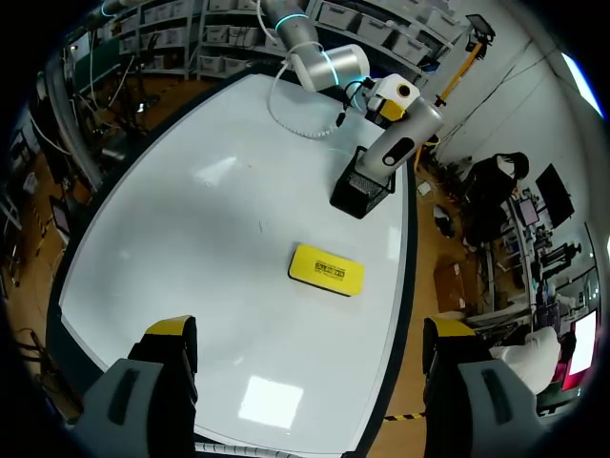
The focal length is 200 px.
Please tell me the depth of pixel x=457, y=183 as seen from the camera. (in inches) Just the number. 81.0
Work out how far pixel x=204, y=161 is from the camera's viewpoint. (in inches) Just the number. 12.8
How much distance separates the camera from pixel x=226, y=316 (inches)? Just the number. 9.4
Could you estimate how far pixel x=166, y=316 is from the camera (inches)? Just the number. 8.2
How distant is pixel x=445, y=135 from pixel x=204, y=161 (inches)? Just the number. 105.3
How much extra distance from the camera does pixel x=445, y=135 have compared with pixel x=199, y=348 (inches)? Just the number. 65.4
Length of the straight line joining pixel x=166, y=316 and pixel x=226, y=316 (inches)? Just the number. 3.6
